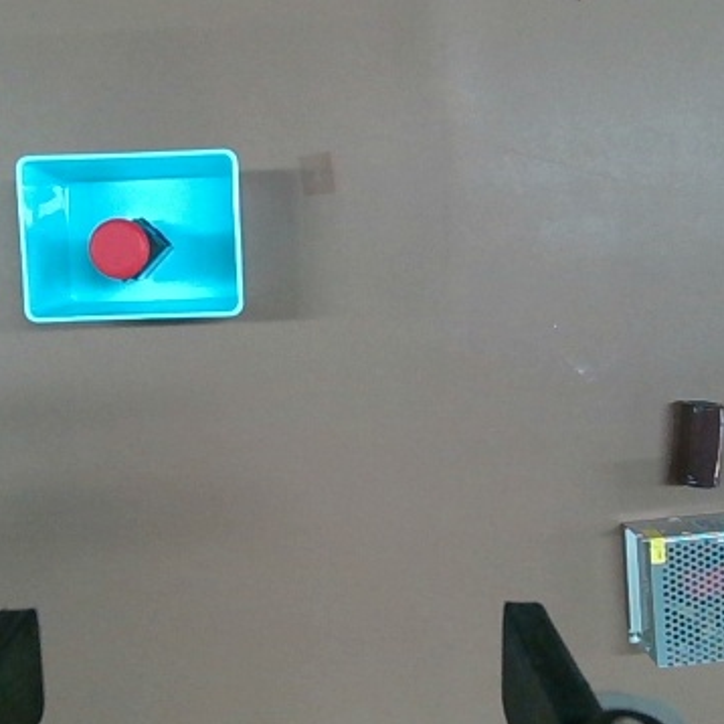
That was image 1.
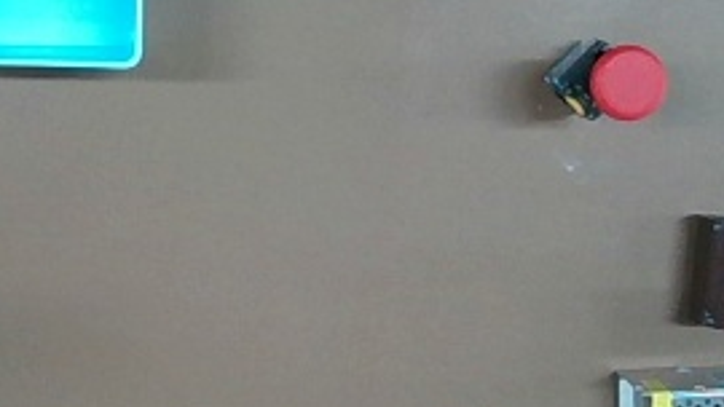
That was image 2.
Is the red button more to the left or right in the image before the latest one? left
